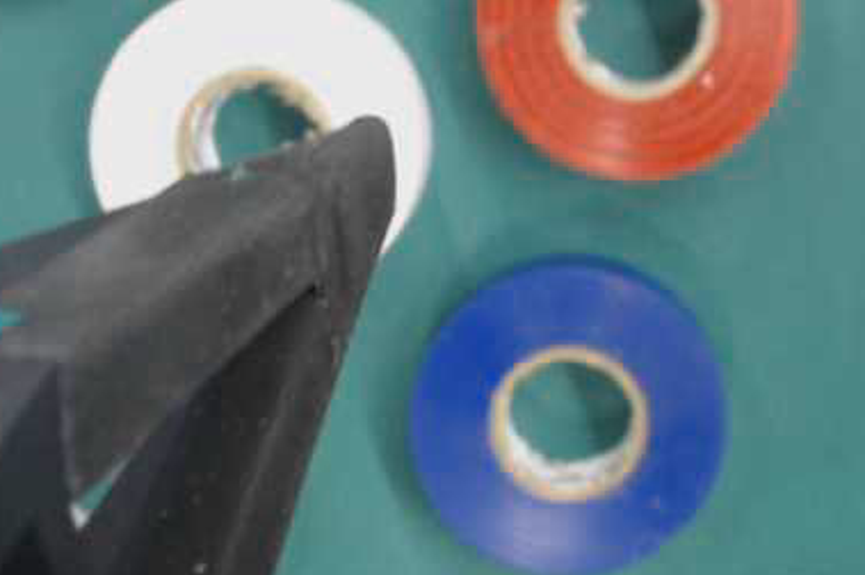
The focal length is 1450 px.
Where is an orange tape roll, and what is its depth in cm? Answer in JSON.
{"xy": [605, 124], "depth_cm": 34.1}
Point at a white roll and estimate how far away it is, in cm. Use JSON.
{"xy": [290, 39], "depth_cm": 33.9}
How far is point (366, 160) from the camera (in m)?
0.154
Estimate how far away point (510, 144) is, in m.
0.360
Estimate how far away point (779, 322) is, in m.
0.364
